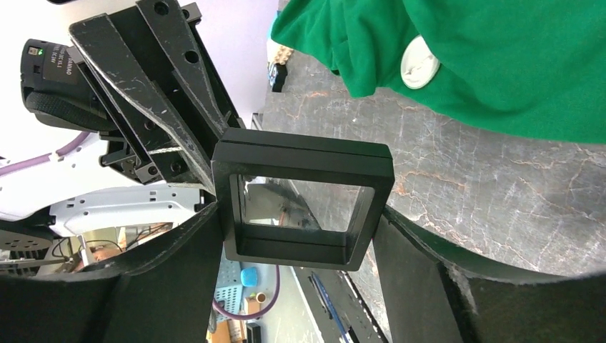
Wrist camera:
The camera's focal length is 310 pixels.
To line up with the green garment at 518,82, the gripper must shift right.
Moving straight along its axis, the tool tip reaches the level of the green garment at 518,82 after 0.066 m.
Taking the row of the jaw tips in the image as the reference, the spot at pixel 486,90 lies above it.
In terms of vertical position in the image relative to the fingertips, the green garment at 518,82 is further up.
